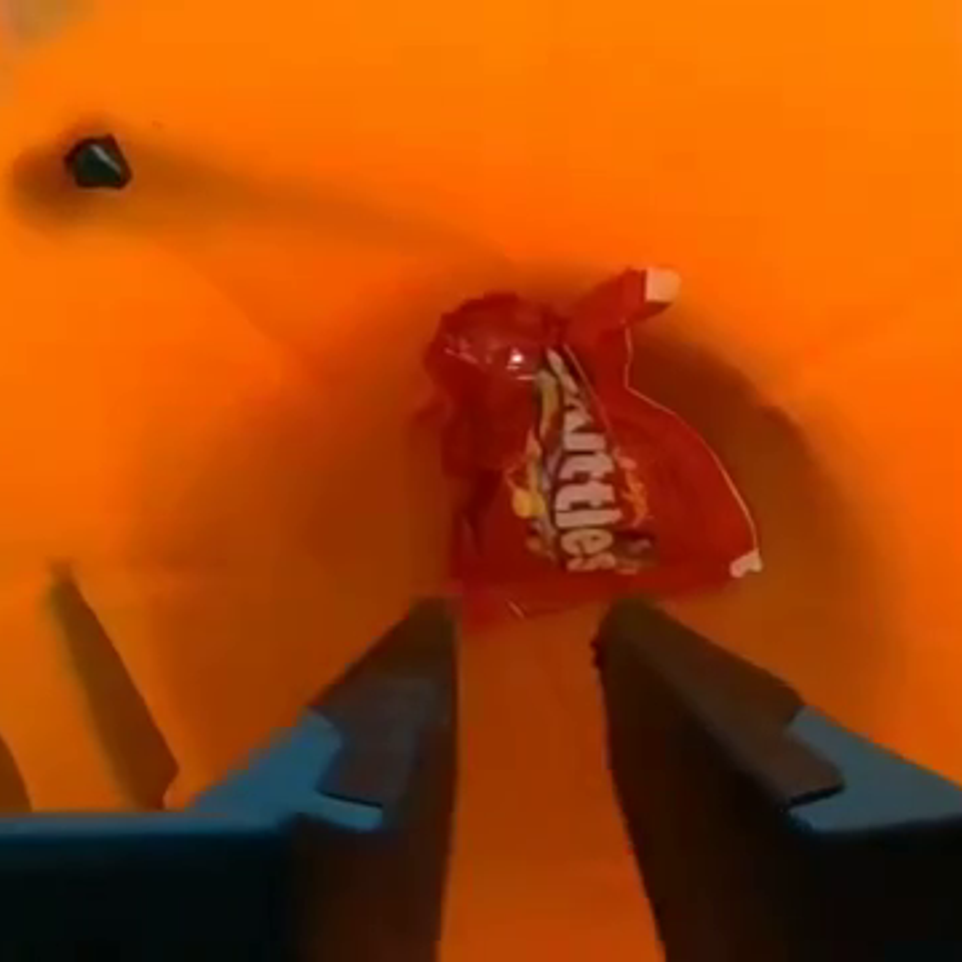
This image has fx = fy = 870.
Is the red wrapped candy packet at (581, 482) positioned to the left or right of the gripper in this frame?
right

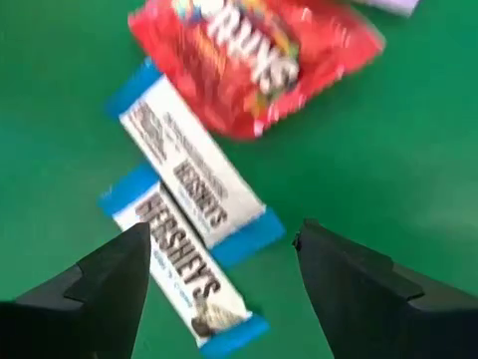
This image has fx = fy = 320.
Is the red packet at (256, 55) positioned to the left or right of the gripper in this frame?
right

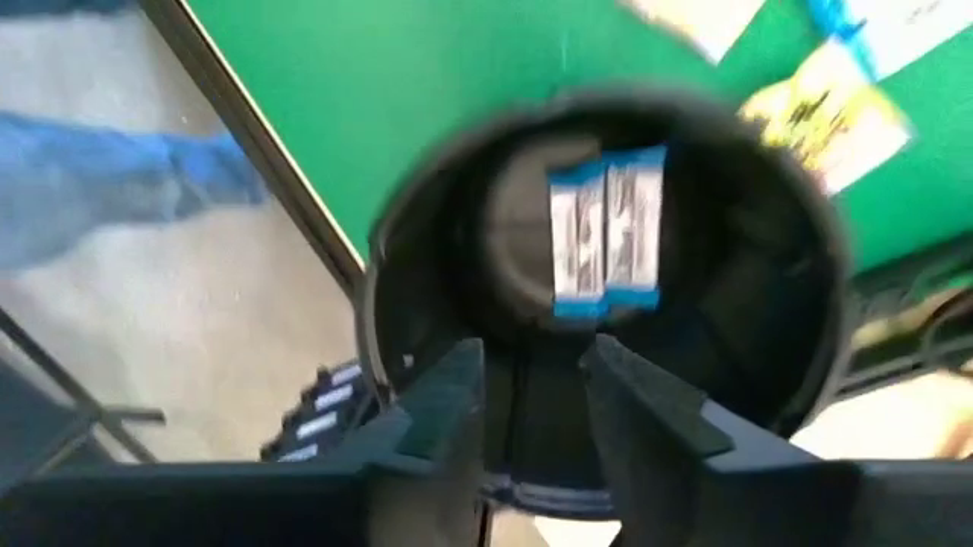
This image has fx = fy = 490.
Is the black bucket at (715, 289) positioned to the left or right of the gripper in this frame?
right

